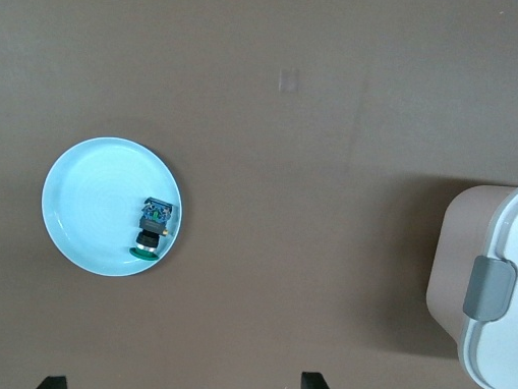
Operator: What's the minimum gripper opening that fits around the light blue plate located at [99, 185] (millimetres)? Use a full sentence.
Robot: Side to side, the width of the light blue plate located at [99, 185] is about 183 millimeters.
